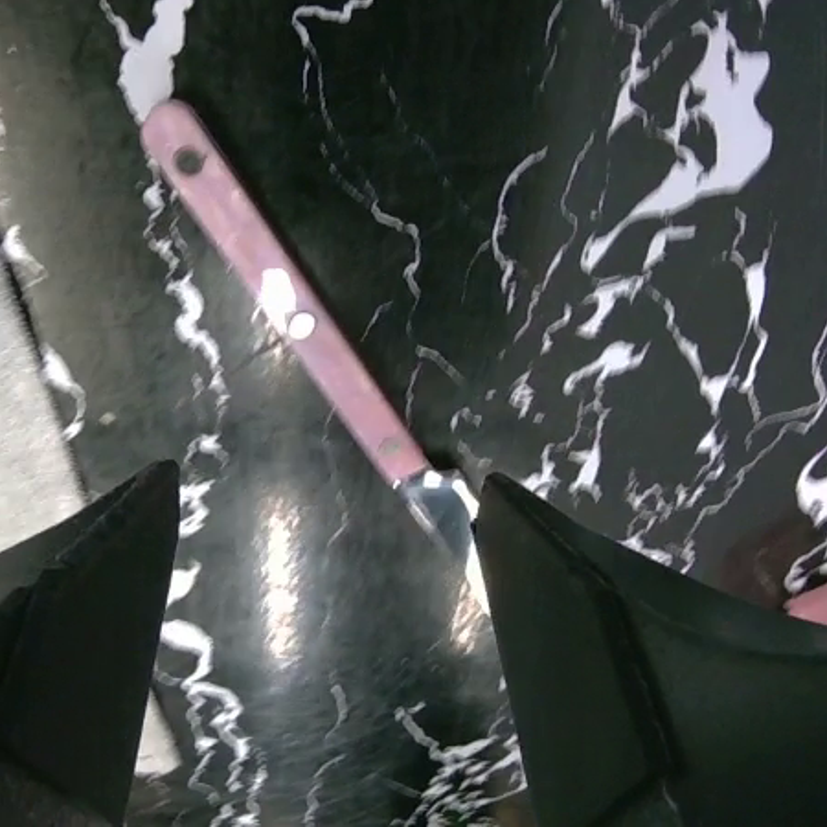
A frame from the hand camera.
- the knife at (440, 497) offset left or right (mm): 36 to the right
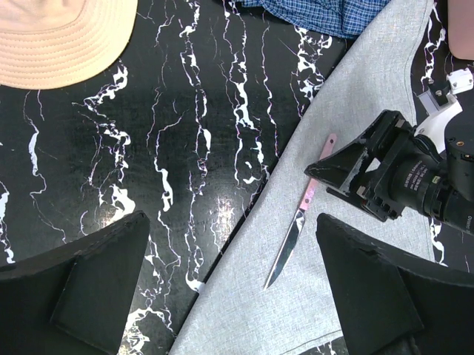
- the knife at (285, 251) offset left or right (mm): 66 to the right
